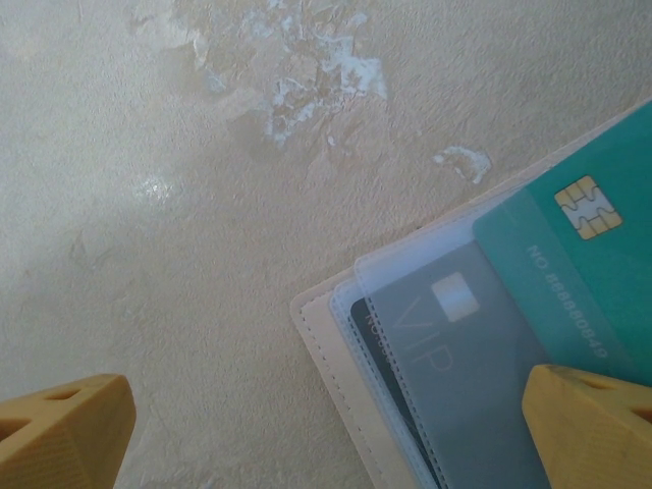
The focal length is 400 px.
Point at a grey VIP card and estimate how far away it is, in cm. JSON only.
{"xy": [465, 348], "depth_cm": 10.2}
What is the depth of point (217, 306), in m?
0.132
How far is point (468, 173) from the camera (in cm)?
11.1
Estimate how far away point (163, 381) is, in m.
0.136
